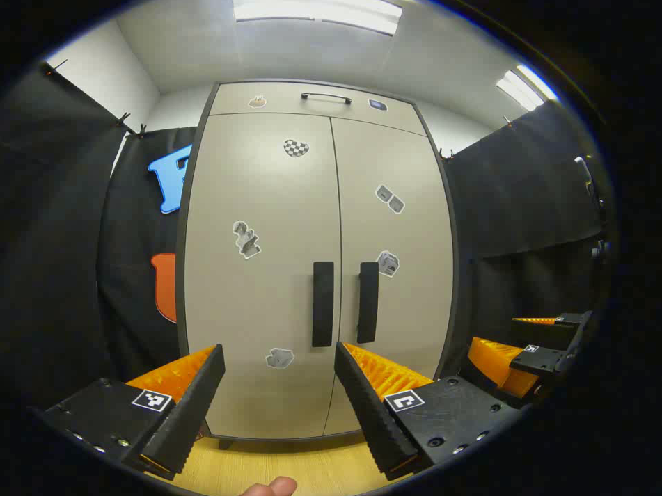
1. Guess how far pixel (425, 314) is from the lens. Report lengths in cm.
That's 51.0 centimeters.
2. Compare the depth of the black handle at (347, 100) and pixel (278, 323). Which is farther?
The black handle at (347, 100), by depth.
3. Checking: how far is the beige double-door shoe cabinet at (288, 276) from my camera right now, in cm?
44.1 centimeters from the camera.
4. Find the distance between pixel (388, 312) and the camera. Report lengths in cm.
48.9 centimeters.
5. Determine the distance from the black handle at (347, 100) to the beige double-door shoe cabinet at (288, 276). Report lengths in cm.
Straight line: 56.8 centimeters.
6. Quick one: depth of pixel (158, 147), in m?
The camera is 1.135 meters from pixel (158, 147).
